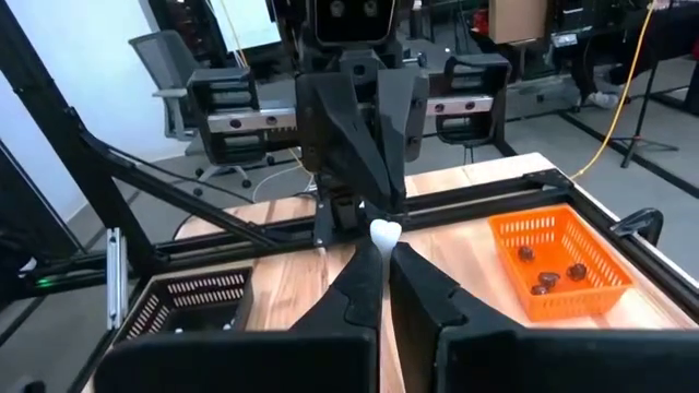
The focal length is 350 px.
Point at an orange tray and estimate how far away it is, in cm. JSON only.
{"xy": [513, 235], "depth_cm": 50.4}
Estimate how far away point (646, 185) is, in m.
1.930
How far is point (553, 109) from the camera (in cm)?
293.6
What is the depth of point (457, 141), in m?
0.242
